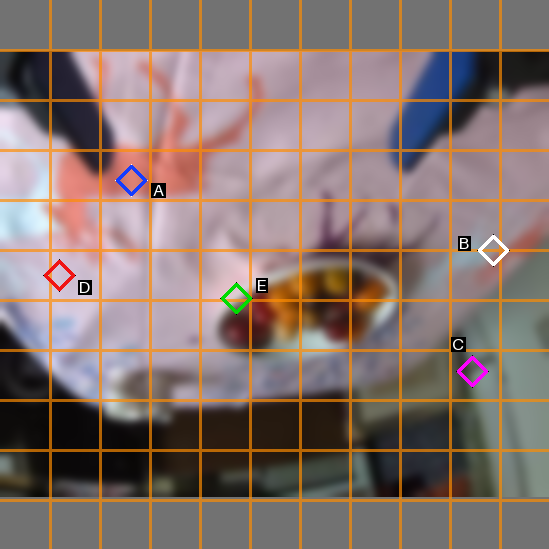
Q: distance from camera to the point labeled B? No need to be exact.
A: 19 in
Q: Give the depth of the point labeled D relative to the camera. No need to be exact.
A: 14 in
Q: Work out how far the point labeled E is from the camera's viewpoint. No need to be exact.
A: 16 in
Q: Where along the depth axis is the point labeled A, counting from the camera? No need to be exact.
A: 11 in
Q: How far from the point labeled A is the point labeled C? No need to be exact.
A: 71 in
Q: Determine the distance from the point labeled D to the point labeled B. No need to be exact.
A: 24 in
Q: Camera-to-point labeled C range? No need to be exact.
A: 60 in
